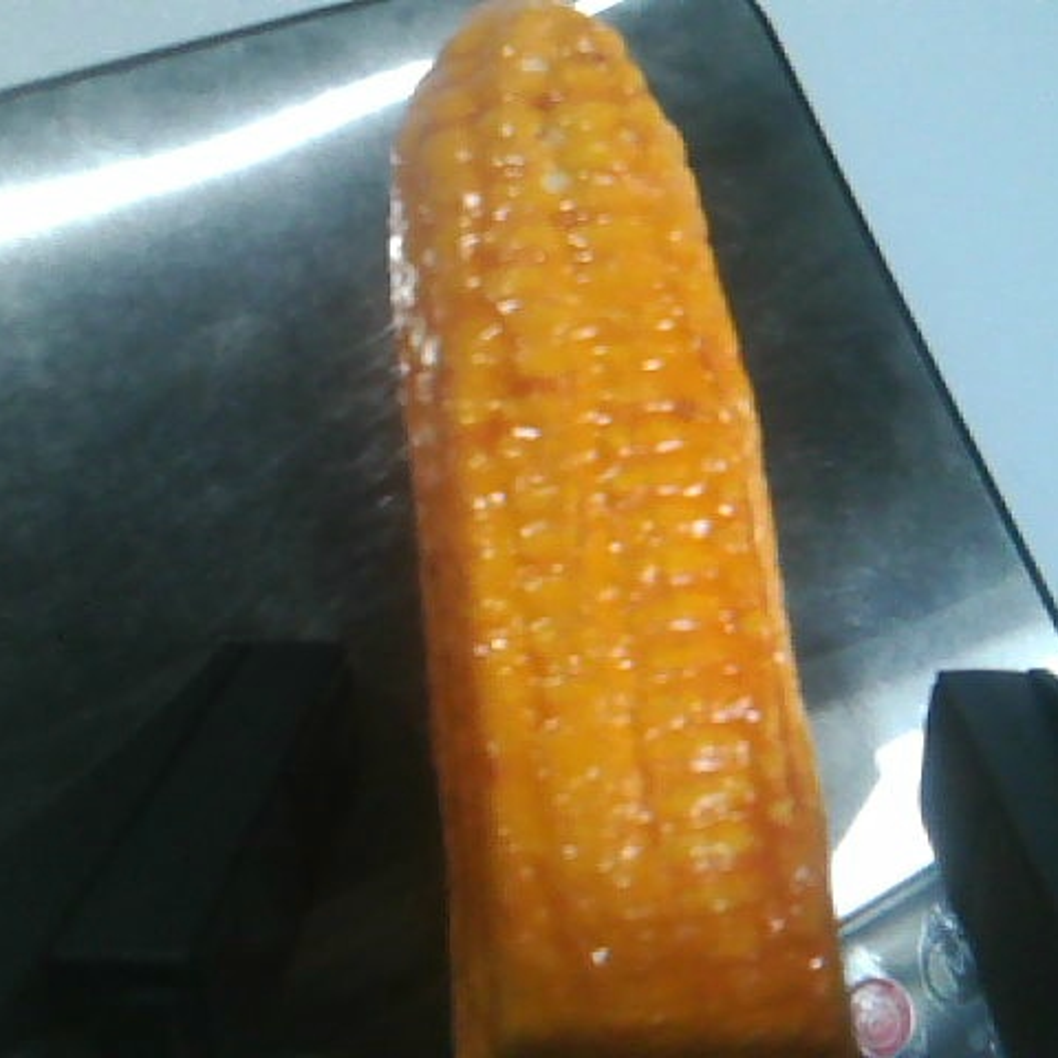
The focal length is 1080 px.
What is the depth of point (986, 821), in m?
0.09
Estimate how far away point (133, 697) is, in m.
0.12
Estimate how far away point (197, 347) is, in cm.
13.5
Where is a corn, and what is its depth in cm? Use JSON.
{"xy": [635, 821], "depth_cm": 9.1}
